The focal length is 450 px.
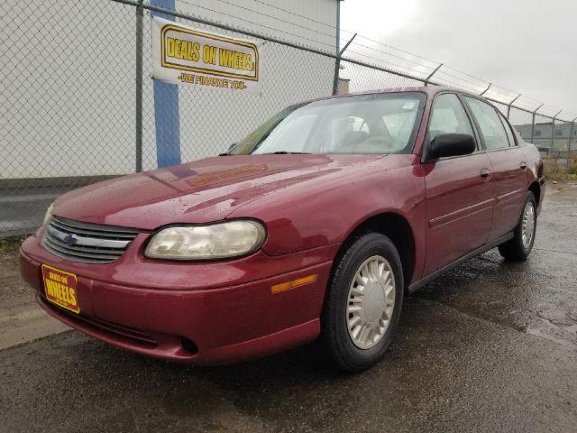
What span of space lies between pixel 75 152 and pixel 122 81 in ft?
5.25

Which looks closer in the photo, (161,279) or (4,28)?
(161,279)

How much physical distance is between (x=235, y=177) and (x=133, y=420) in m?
1.16

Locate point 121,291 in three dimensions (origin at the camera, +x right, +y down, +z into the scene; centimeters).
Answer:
(-63, 28, 168)

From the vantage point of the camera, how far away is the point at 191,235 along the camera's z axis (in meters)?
1.70

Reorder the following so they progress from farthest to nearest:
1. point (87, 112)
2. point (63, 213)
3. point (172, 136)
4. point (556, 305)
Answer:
point (87, 112) → point (172, 136) → point (556, 305) → point (63, 213)

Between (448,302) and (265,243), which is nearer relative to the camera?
(265,243)

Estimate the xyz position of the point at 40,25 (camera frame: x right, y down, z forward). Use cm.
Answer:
(-401, -309, 725)

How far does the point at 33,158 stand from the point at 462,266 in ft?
22.5

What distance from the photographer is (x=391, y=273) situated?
2312 millimetres

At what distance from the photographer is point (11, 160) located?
7270 millimetres

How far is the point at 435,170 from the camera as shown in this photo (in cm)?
264

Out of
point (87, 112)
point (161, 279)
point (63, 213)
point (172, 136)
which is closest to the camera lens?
point (161, 279)

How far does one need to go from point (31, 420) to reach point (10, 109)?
22.2 feet

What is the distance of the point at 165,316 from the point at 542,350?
80.3 inches

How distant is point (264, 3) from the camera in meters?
10.9

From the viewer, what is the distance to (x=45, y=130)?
7582mm

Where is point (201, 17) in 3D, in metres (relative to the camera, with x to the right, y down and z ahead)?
(-1.85, -4.25, 9.55)

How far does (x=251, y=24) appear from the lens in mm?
10570

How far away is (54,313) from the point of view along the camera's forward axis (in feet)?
6.84

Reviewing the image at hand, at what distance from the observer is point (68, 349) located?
8.25 ft

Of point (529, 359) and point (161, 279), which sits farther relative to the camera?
point (529, 359)

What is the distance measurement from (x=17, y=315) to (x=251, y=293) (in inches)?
82.2
